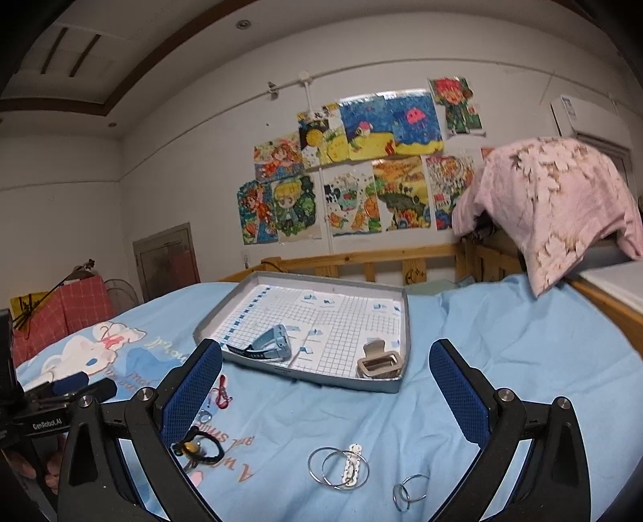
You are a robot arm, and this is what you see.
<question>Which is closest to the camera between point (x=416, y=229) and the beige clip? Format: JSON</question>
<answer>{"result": "beige clip"}</answer>
